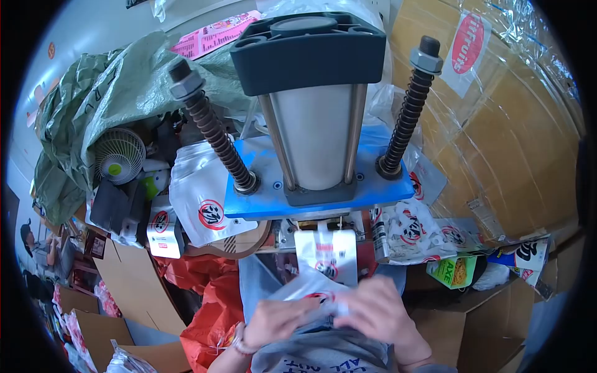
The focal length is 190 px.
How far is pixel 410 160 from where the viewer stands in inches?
11.62

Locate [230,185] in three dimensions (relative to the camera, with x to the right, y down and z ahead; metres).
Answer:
(-0.089, 0.004, 0.232)

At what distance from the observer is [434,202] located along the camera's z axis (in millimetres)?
300

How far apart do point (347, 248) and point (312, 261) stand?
8.4 centimetres

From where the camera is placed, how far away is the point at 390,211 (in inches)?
15.92

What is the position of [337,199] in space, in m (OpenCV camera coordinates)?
(0.042, 0.019, 0.210)

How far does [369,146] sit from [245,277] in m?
0.469

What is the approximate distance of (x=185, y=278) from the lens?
2.672ft

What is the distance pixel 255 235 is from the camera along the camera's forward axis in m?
0.438

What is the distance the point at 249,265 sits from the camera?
49.2 centimetres

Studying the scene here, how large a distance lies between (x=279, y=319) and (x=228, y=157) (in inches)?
8.75

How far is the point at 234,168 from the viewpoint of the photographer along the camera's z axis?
19.7cm

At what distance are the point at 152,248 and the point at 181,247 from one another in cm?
12.6

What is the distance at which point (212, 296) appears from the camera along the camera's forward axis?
2.445 ft

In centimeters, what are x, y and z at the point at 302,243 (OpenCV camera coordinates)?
(0.3, 12.7, 38.3)

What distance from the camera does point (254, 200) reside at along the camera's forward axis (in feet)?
0.725

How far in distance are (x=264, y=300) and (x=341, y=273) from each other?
0.172 meters
